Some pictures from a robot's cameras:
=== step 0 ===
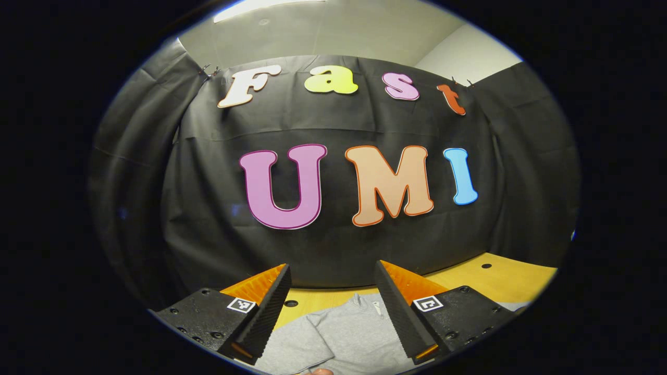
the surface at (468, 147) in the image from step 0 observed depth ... 61.3 cm
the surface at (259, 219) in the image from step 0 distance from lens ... 54.5 cm
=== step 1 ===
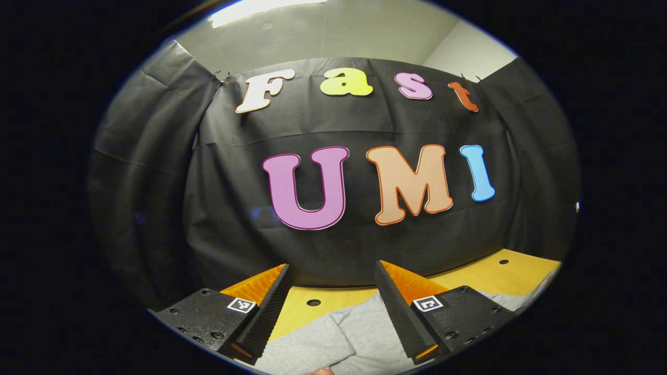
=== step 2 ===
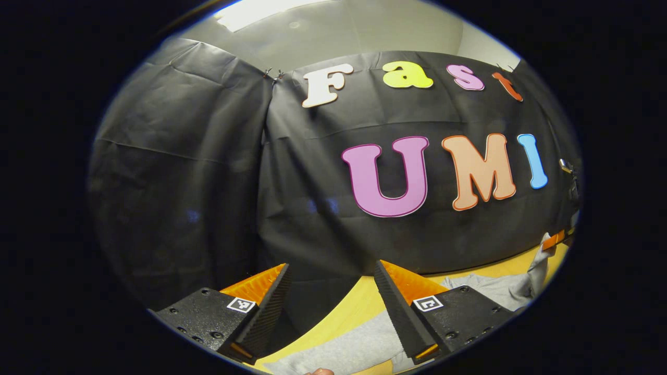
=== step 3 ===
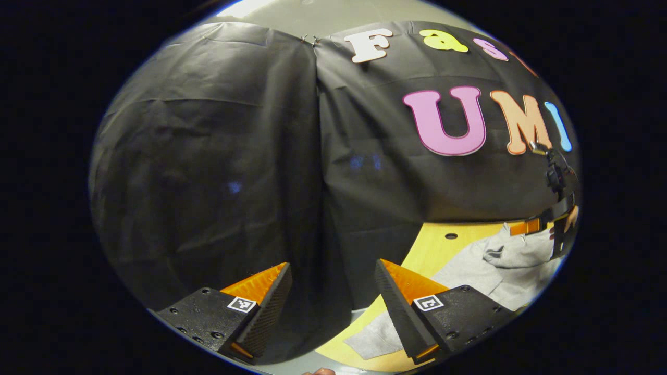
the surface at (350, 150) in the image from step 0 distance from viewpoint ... 58.5 cm
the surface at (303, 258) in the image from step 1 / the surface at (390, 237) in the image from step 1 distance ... 33.7 cm
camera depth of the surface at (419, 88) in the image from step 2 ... 55.7 cm
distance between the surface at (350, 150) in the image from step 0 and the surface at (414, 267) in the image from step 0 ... 57.2 cm
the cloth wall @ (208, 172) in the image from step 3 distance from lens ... 29.6 cm
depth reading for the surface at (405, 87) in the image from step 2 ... 58.1 cm
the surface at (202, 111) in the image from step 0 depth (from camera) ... 54.5 cm
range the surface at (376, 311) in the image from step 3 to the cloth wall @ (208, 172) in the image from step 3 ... 51.2 cm
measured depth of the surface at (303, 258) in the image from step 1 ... 58.1 cm
